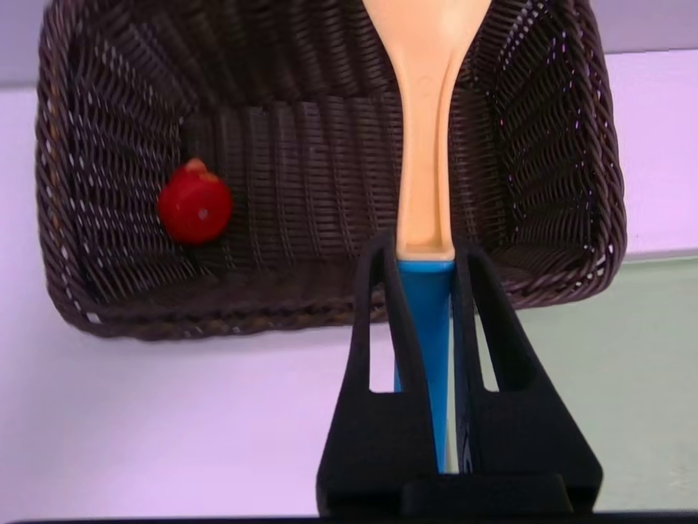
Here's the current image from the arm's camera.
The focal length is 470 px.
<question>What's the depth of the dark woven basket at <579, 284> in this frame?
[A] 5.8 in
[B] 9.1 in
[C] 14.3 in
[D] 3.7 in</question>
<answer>[B] 9.1 in</answer>
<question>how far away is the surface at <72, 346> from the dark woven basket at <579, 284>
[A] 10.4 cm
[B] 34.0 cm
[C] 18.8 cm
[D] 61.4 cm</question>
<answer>[B] 34.0 cm</answer>
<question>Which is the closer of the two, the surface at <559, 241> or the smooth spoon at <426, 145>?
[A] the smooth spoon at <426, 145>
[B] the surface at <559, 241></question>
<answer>[A] the smooth spoon at <426, 145></answer>
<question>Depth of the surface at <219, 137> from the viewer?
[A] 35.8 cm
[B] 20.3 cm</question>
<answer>[A] 35.8 cm</answer>
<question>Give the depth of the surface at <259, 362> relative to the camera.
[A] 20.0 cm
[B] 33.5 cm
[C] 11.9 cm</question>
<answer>[B] 33.5 cm</answer>
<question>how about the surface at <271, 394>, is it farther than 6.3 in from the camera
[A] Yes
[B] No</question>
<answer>[A] Yes</answer>
